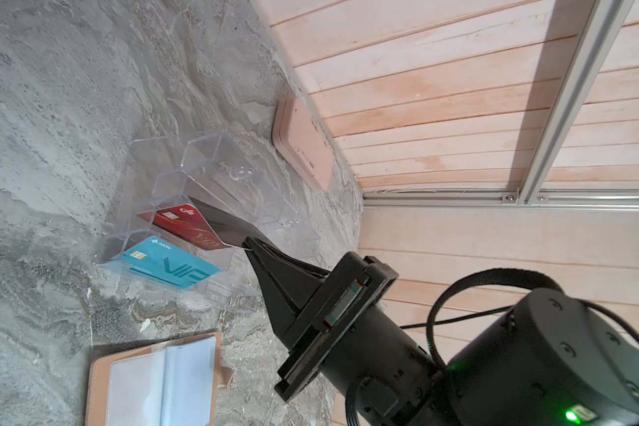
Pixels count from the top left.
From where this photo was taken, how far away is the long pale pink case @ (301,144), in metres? 0.477 metres
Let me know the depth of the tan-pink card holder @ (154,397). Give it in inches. 12.0 inches
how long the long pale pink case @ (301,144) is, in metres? 0.159 metres
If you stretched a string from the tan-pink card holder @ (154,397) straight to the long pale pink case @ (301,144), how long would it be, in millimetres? 354 millimetres
